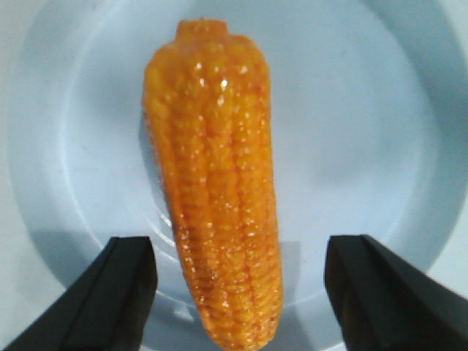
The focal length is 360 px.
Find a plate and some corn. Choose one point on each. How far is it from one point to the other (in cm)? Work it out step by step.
Plate: pixel (369, 82), depth ≈ 14.8 cm
Corn: pixel (207, 93), depth ≈ 10.3 cm
Offset across the image ≈ 6.5 cm
Depth offset = 14.8 - 10.3 = 4.5 cm
Distance = √(offset across the image² + depth offset²) = √(6.5² + 4.5²) = 7.9 cm
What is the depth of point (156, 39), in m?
0.142
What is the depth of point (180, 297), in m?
0.171
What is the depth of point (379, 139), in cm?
15.4
